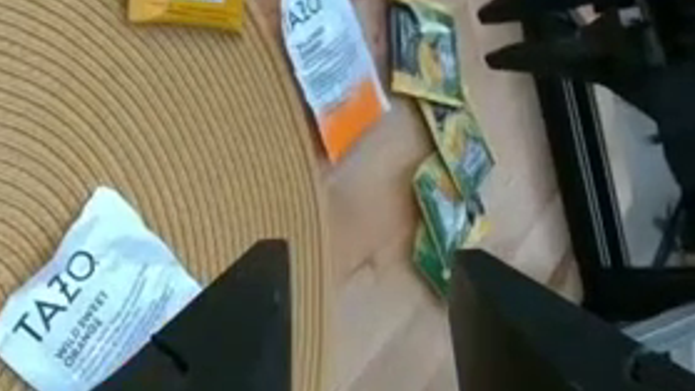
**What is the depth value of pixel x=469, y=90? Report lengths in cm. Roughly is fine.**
I'd say 52 centimetres.

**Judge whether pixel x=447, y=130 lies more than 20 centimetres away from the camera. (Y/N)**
Y

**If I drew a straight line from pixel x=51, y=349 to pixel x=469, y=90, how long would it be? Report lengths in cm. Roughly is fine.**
They're about 34 centimetres apart.

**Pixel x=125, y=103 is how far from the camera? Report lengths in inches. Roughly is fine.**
Its depth is about 11 inches.

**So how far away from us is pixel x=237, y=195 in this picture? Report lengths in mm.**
That's 331 millimetres.

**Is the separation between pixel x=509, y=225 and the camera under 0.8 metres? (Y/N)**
Y

